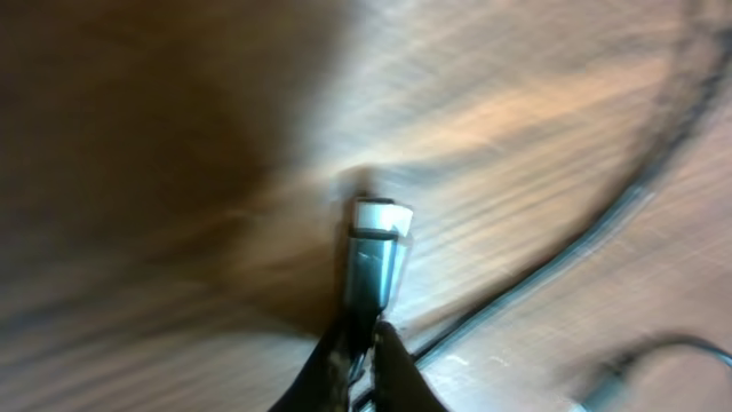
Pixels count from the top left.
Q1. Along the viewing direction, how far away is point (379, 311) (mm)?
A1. 90mm.

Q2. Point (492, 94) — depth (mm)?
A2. 79mm.

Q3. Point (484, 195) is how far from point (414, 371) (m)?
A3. 0.046m.

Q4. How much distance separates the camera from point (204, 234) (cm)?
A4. 7.2cm.

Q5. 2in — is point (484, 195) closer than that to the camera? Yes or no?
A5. No.

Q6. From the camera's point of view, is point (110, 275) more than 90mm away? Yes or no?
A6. No.

